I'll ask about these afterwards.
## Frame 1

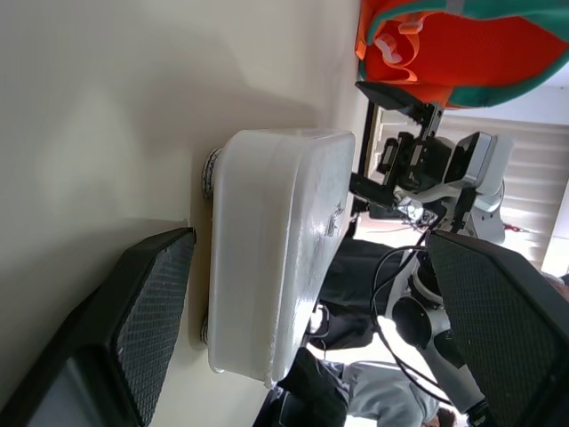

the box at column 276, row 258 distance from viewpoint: 9cm.
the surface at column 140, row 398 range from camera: 7cm.
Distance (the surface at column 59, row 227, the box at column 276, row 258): 5cm.
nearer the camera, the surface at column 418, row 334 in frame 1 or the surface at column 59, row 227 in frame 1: The surface at column 59, row 227 in frame 1.
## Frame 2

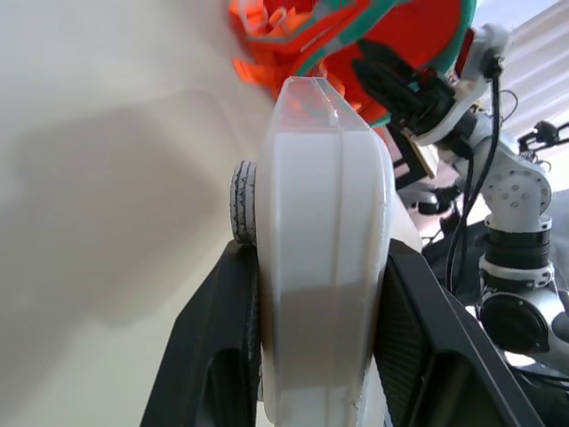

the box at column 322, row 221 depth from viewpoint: 6cm.
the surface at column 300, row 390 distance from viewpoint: 8cm.
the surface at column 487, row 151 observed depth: 32cm.
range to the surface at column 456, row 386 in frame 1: 38cm.
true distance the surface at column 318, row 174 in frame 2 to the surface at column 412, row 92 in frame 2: 29cm.
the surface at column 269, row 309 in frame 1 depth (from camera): 10cm.
